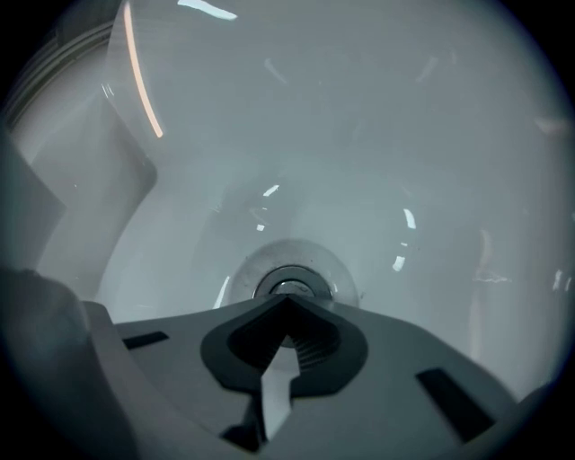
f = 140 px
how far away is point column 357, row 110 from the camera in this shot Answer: 9.2 inches.
